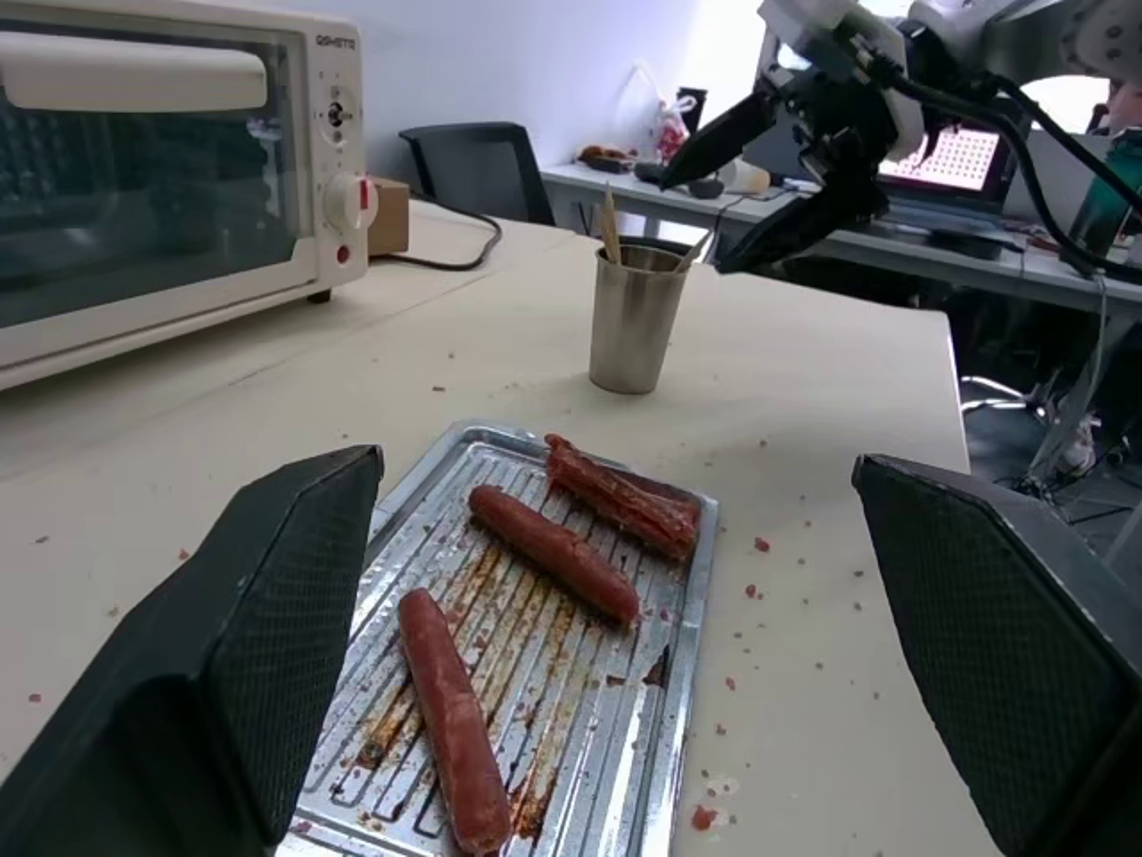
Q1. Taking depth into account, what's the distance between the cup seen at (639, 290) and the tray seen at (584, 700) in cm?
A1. 25.5 cm.

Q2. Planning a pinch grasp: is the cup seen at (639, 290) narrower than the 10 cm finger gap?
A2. Yes.

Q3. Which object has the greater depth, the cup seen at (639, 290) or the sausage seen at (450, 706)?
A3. The cup.

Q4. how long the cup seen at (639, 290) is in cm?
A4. 9.7 cm.

